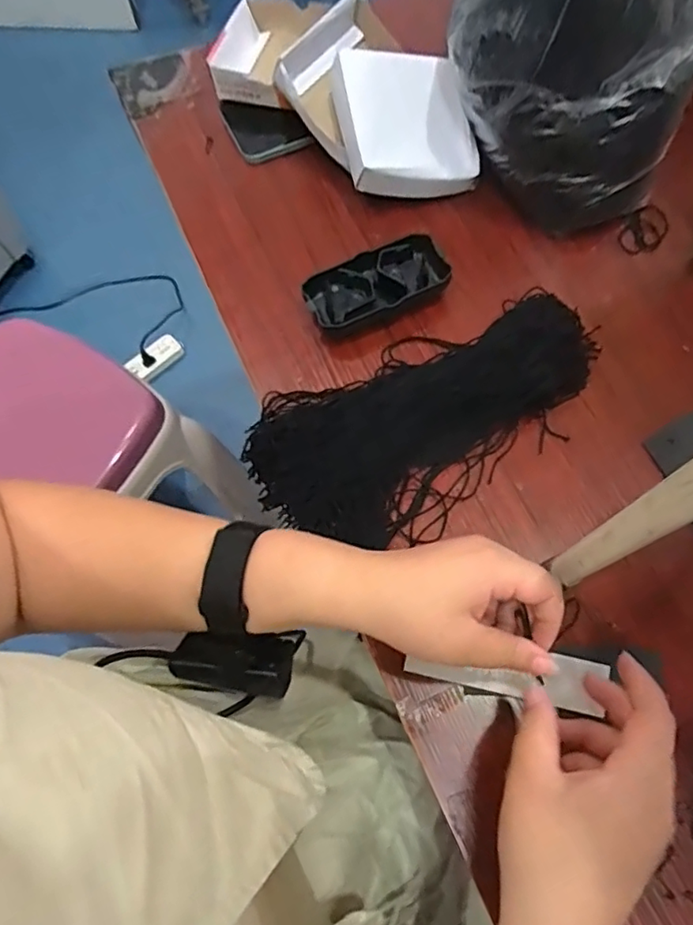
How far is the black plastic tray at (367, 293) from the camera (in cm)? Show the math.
Opposite edges: (311, 316), (444, 258)
Actual size ≈ 11.2 cm
Size in the image = sqrt((444 - 311)^2 + (316 - 258)^2) = 145 px
Focal length ≈ 580 px
Depth = focal length * actual size / size in the image = 580 * 11.2 / 145 = 44.8 cm
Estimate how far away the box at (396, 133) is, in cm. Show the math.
Opposite edges: (405, 52), (405, 199)
Actual size ≈ 11.9 cm
Size in the image = 199 - 52 = 147 px
Depth = focal length * actual size / size in the image = 580 * 11.9 / 147 = 47.0 cm
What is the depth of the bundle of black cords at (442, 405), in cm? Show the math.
Opposite edges: (261, 495), (598, 354)
Actual size ≈ 25.7 cm
Size in the image = sqrt((598 - 261)^2 + (495 - 354)^2) = 365 px
Depth = focal length * actual size / size in the image = 580 * 25.7 / 365 = 40.8 cm
